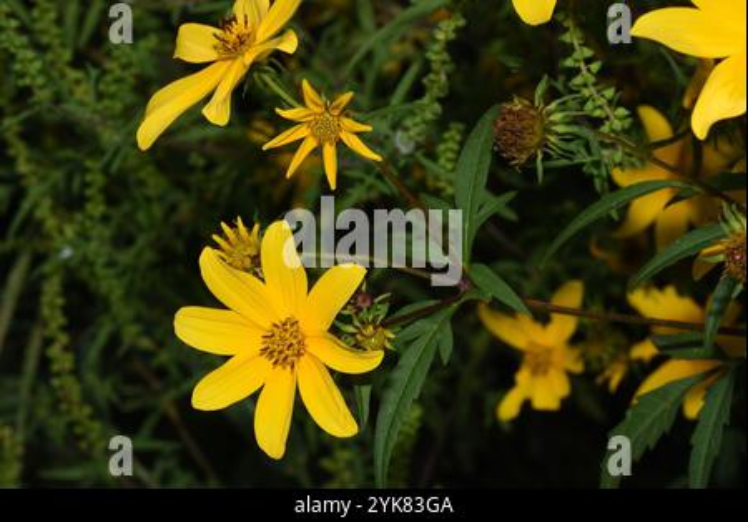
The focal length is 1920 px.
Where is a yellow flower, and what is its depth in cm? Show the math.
Position in the image: (275, 339)
Opposite edges: (268, 228), (285, 451)
Apparent size = sqrt((285 - 268)^2 + (451 - 228)^2) = 224 px
True size: about 4.9 cm
Depth = focal length * true size / apparent size = 1920 * 4.9 / 224 = 42.0 cm
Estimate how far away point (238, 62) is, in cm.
42.4
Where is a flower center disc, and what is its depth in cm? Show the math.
Position in the image: (283, 343)
Opposite edges: (275, 364), (293, 318)
Apparent size = sqrt((293 - 275)^2 + (364 - 318)^2) = 49 px
True size: about 1.1 cm
Depth = focal length * true size / apparent size = 1920 * 1.1 / 49 = 43.1 cm
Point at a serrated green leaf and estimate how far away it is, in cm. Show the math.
Position in the image: (406, 388)
Opposite edges: (376, 482), (442, 310)
Apparent size = sqrt((442 - 376)^2 + (482 - 310)^2) = 184 px
True size: about 4.0 cm
Depth = focal length * true size / apparent size = 1920 * 4.0 / 184 = 41.7 cm
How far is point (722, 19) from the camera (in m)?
0.386
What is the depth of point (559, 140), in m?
0.418
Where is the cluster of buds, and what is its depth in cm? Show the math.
Position in the image: (366, 323)
Opposite edges: (363, 290), (371, 349)
Apparent size = sqrt((371 - 363)^2 + (349 - 290)^2) = 60 px
True size: about 1.3 cm
Depth = focal length * true size / apparent size = 1920 * 1.3 / 60 = 41.6 cm
